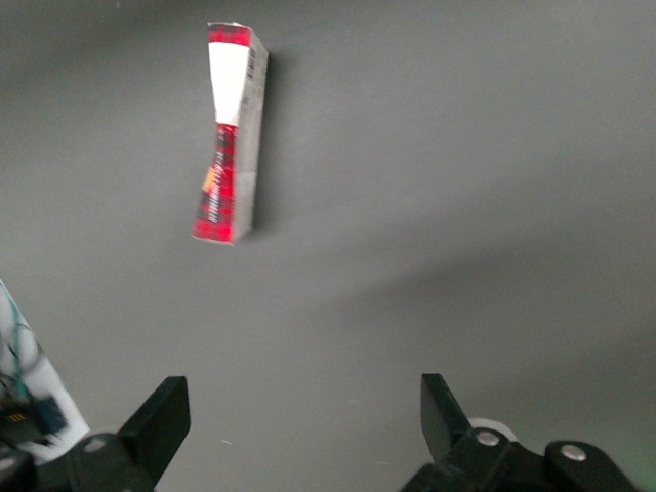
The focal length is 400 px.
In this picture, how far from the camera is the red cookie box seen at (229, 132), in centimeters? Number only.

38.8

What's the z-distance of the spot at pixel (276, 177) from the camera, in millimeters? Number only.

497

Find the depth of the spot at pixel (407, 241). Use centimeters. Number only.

50.5

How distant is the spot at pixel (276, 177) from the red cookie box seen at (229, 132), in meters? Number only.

0.116

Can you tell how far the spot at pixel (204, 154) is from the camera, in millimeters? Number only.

494

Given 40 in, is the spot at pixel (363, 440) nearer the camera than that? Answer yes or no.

yes

